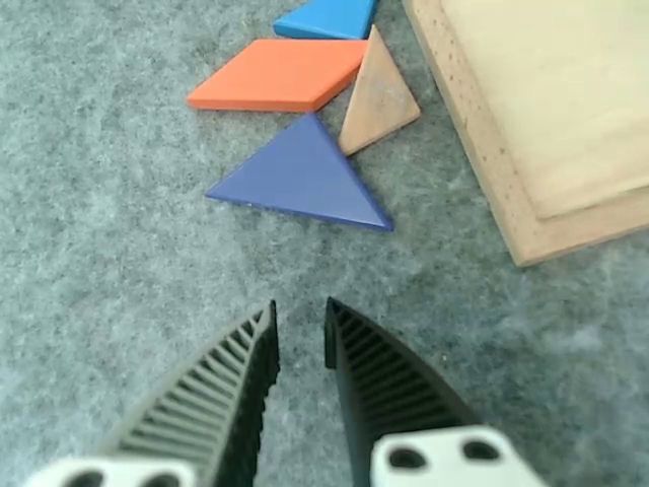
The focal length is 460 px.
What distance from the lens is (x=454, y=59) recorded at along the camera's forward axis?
6.28 inches

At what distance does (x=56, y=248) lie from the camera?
0.176 meters

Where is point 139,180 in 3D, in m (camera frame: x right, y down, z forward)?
(-0.071, -0.025, 0.177)

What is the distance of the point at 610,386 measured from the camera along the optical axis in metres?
0.135

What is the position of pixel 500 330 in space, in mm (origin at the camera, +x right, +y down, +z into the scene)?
(55, 26, 143)

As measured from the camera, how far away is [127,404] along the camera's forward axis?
0.157 metres

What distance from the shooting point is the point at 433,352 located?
0.477ft

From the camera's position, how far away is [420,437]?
0.248 feet

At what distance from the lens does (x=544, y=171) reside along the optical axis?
0.149 metres

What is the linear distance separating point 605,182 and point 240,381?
0.126m

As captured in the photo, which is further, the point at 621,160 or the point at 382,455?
the point at 621,160

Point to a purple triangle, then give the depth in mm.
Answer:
(299,178), 155 mm

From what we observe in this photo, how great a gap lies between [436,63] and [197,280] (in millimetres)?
114

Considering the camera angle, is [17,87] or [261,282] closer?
[261,282]

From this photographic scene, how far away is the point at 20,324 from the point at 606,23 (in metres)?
0.234

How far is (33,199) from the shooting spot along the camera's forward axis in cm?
18.3

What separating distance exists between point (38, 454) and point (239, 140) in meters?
0.131

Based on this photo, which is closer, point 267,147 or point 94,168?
point 267,147
